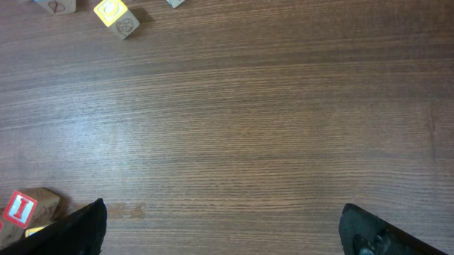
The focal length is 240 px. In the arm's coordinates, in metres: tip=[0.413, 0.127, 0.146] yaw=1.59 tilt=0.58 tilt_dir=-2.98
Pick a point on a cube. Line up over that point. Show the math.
Cube: pixel (31, 206)
Going straight down, the gripper lands at: (237, 183)
Gap right in the picture ≈ -0.204 m
Gap up in the picture ≈ -0.024 m
Picture right, in the arm's axes = (cos(yaw), sin(yaw)) = (cos(1.59), sin(1.59)) = (-0.019, 1.000)
Picture up, in the arm's axes = (-sin(yaw), cos(yaw)) = (-1.000, -0.019)
Move = gap right × picture right + gap up × picture up = -0.204 × (-0.019, 1.000) + (-0.024) × (-1.000, -0.019) = (0.028, -0.204) m
Target = tip + move = (0.413, 0.127) + (0.028, -0.204) = (0.441, -0.077) m
Distance to move = √(0.028² + (-0.204)²) = 0.206 m
Already lined up (within 0.02 m)? 0.206 ≥ 0.02, so no
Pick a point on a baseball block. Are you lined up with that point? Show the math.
Baseball block: pixel (114, 14)
Going straight down, the gripper lands at: (237, 183)
Gap right in the picture ≈ -0.129 m
Gap up in the picture ≈ 0.177 m
Picture right, in the arm's axes = (cos(yaw), sin(yaw)) = (cos(1.59), sin(1.59)) = (-0.019, 1.000)
Picture up, in the arm's axes = (-sin(yaw), cos(yaw)) = (-1.000, -0.019)
Move = gap right × picture right + gap up × picture up = -0.129 × (-0.019, 1.000) + 0.177 × (-1.000, -0.019) = (-0.175, -0.132) m
Target = tip + move = (0.413, 0.127) + (-0.175, -0.132) = (0.238, -0.005) m
Distance to move = √((-0.175)² + (-0.132)²) = 0.219 m
Lined up (within 0.02 m)? 0.219 ≥ 0.02, so no
